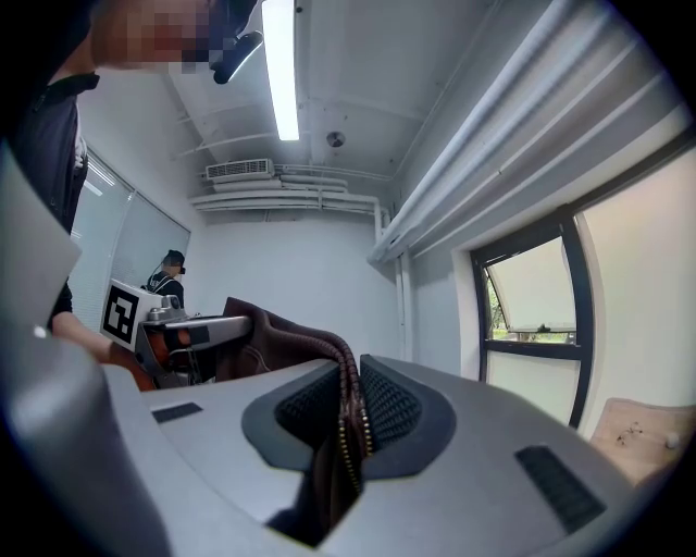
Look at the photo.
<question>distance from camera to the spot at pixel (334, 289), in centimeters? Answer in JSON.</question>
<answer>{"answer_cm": 237.6}</answer>
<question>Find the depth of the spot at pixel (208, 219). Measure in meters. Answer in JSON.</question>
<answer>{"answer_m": 2.314}</answer>
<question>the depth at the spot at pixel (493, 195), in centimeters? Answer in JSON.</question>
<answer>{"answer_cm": 89.8}</answer>
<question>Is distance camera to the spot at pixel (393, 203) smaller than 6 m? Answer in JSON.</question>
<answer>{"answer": true}</answer>
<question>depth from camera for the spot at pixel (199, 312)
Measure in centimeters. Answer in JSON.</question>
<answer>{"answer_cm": 204.7}</answer>
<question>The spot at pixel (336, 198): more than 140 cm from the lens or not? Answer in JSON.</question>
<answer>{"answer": true}</answer>
